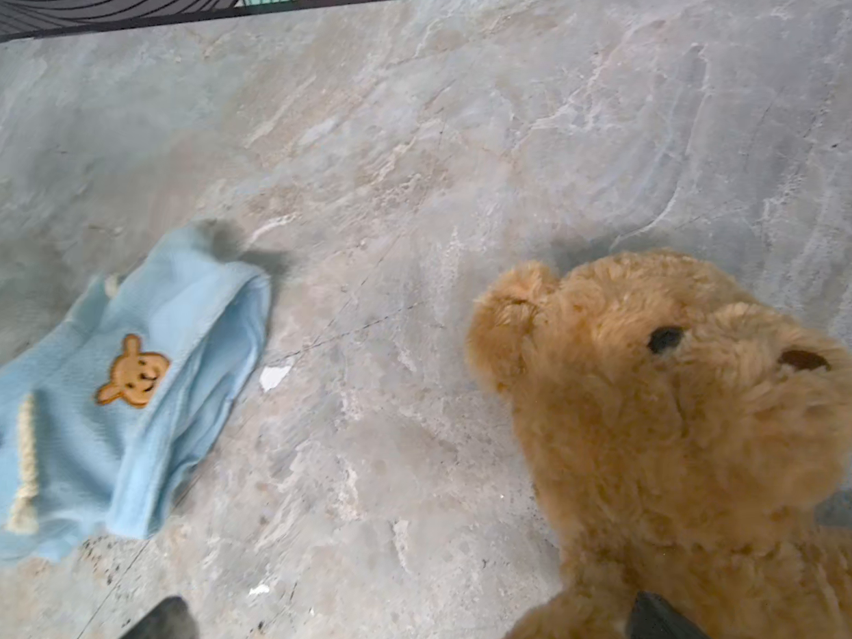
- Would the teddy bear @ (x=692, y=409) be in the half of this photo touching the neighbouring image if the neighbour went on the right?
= yes
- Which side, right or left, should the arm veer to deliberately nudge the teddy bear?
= right
